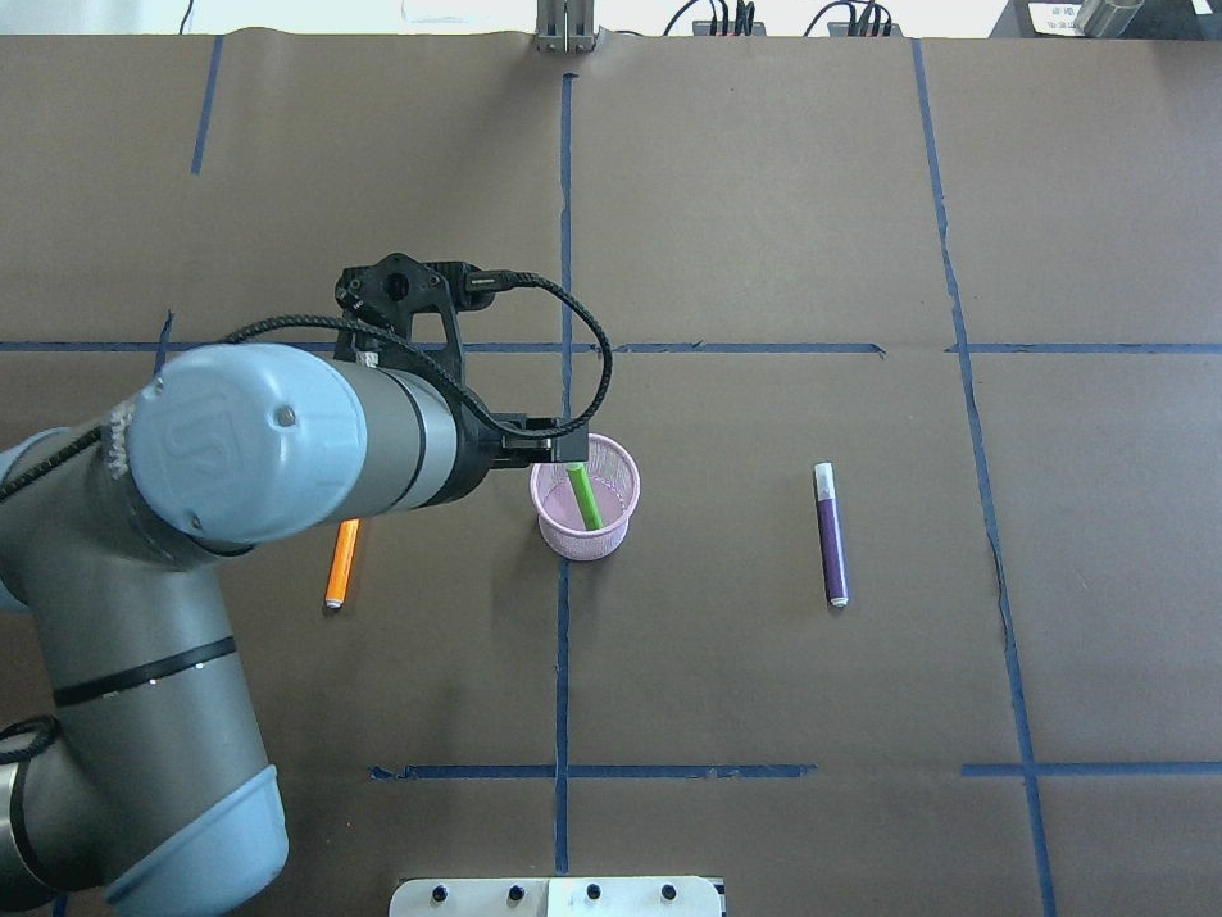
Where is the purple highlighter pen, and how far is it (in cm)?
(832, 543), 81.7 cm
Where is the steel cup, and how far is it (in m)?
(1102, 16), 1.073 m
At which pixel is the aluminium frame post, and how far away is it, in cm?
(564, 22), 99.2 cm
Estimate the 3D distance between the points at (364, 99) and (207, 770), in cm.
83.0
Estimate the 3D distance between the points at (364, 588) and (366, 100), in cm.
55.6
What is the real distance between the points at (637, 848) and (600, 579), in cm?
22.7
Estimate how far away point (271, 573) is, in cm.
81.5
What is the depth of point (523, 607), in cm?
80.7
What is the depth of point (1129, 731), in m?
0.774
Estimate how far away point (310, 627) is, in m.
0.796
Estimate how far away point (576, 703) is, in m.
0.775
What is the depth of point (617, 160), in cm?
98.3
